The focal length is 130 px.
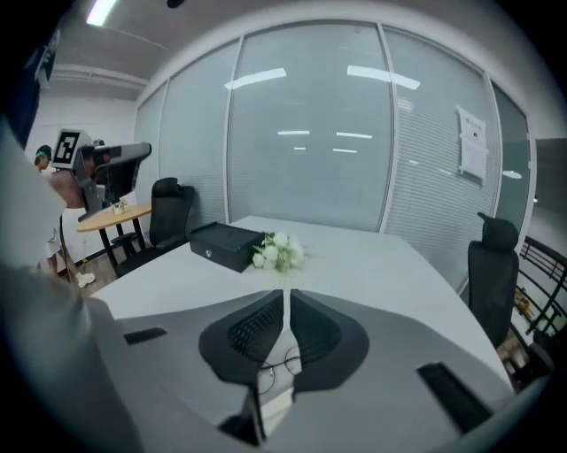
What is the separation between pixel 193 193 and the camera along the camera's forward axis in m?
1.016

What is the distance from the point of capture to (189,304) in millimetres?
230

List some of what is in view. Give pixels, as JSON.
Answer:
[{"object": "glasses", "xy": [282, 364]}]

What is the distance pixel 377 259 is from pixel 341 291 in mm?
251

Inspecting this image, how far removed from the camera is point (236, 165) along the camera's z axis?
2.884ft

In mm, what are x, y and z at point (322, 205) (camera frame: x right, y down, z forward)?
(221, -118, 796)

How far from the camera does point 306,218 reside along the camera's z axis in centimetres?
84.7

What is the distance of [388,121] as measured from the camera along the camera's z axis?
529 millimetres

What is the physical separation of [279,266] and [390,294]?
31.2 centimetres

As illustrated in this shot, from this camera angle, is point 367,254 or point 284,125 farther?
point 284,125

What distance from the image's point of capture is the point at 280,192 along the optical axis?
84.7 centimetres

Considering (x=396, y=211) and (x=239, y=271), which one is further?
(x=396, y=211)

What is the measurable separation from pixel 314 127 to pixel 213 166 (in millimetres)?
785

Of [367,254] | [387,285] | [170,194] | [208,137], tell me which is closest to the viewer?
[387,285]

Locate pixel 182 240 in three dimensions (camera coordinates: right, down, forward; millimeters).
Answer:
(-731, 108, 805)

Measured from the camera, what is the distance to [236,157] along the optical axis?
85.7 centimetres

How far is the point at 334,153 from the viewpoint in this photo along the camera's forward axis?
2.243 feet

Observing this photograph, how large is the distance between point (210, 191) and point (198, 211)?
10.32 inches
